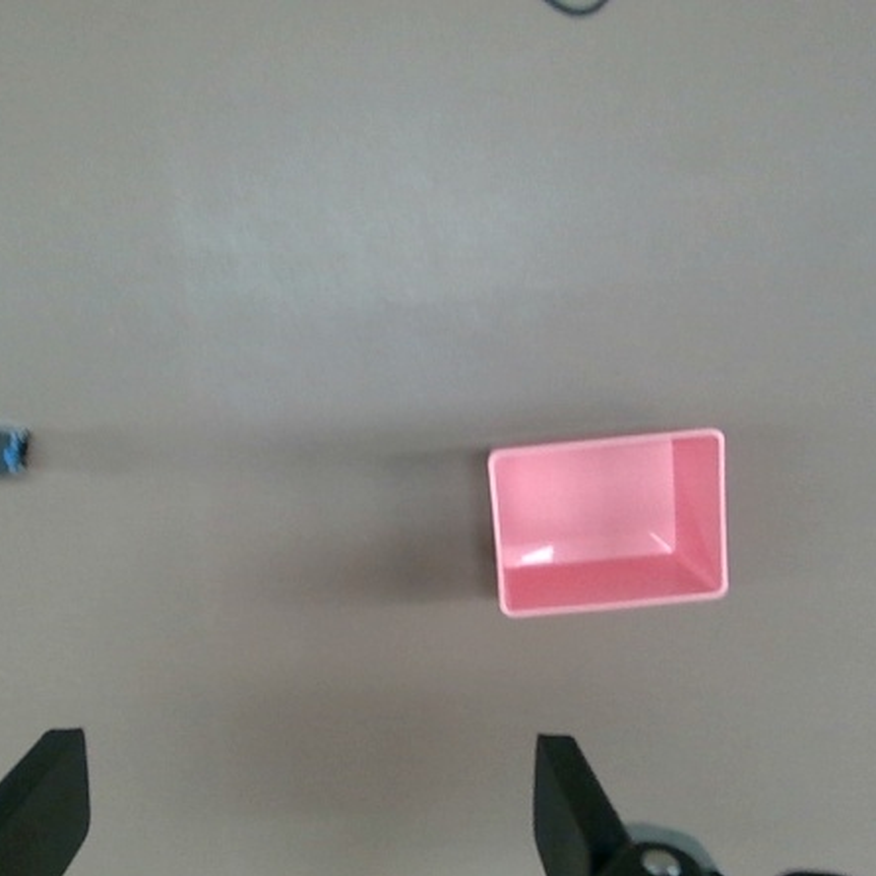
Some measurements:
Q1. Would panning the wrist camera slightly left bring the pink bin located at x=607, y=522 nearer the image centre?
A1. no

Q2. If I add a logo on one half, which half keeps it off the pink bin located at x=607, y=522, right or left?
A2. left

